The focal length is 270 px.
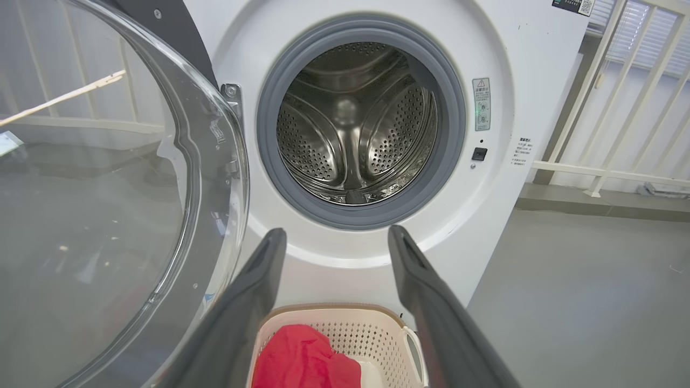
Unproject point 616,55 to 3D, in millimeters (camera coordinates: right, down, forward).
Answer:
(1125, -541, 1030)

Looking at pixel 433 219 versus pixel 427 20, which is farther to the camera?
pixel 433 219

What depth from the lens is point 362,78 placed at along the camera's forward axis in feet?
2.08

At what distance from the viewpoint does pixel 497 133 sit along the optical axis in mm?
424

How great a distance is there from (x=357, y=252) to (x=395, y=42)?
0.36 metres

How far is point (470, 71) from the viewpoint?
38.2cm

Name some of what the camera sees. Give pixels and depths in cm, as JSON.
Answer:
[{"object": "white railing", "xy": [593, 172], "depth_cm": 122.5}]

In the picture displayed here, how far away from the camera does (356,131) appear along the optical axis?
701mm

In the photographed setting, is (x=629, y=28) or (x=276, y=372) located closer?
(x=276, y=372)

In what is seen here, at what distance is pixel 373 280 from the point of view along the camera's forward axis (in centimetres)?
53.3

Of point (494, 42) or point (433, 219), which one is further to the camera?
point (433, 219)

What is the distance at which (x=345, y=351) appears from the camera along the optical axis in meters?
0.54

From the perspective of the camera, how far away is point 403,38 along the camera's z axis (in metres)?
0.35

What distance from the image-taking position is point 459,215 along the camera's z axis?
0.48 meters

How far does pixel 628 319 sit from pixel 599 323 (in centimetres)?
11.4

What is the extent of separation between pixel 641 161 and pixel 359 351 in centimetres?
158.6

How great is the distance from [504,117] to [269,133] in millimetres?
362

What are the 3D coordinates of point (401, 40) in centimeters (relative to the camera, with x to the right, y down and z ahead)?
(7.9, -19.7, 35.6)
